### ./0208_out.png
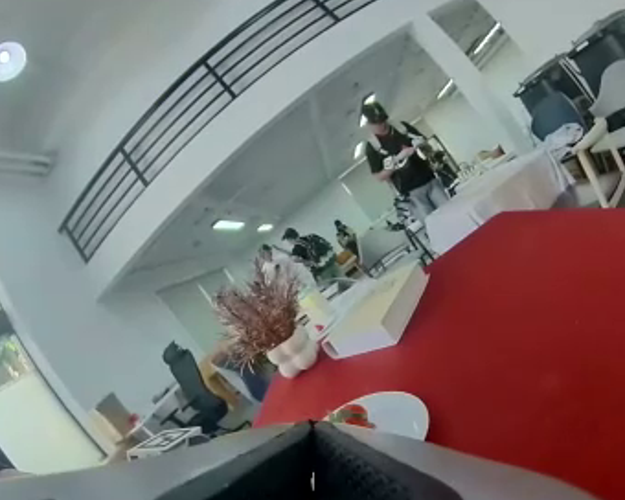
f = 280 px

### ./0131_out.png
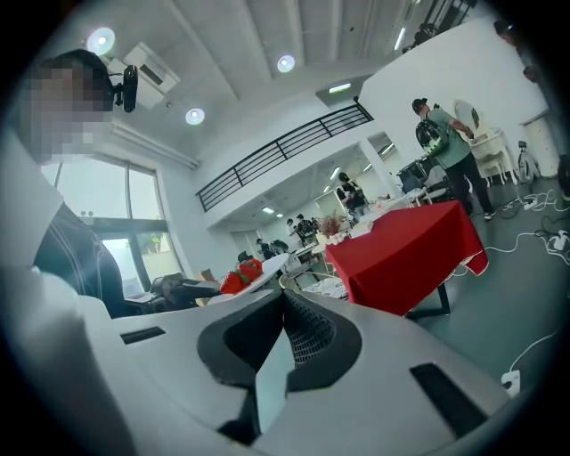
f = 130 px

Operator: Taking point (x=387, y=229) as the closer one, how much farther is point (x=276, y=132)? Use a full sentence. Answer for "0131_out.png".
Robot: Taking point (x=387, y=229) as the reference, point (x=276, y=132) is farther away by 2.98m.
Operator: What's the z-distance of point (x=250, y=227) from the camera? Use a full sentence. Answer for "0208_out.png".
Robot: The distance from the camera to point (x=250, y=227) is 5.76m.
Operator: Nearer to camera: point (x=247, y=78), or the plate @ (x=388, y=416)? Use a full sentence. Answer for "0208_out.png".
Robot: Of point (x=247, y=78) and the plate @ (x=388, y=416), the shallower in depth is the plate @ (x=388, y=416).
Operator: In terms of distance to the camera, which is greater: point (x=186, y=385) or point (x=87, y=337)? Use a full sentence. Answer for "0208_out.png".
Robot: Of point (x=186, y=385) and point (x=87, y=337), the more distant from the viewpoint is point (x=87, y=337).
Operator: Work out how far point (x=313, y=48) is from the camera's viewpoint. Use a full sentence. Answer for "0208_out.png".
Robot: The camera's distance to point (x=313, y=48) comes out to 2.81m.
